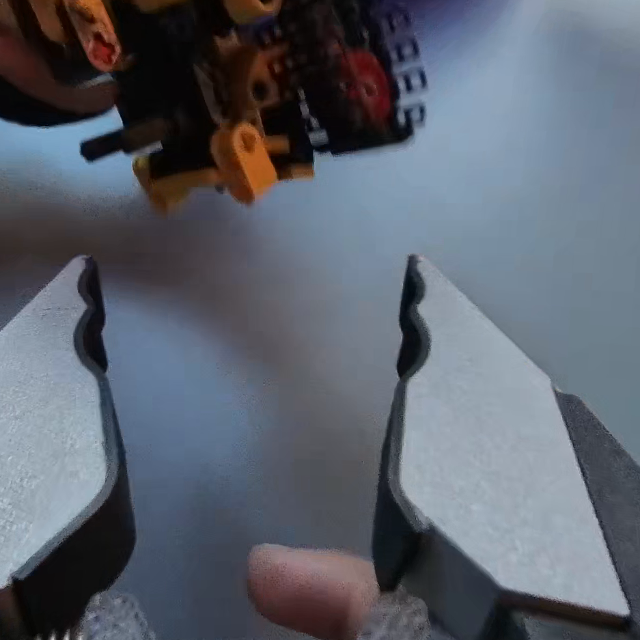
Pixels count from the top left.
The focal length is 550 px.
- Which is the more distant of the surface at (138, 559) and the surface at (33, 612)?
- My answer is the surface at (138, 559).
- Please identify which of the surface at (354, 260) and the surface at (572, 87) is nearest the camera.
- The surface at (354, 260), it seems.
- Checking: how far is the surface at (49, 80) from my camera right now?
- Roughly 18.3 cm from the viewpoint.
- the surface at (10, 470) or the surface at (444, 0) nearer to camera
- The surface at (10, 470) is closer to the camera.
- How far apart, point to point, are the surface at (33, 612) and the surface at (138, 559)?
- Looks like 11.6 cm.
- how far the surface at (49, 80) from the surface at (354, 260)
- It's about 13.0 cm.
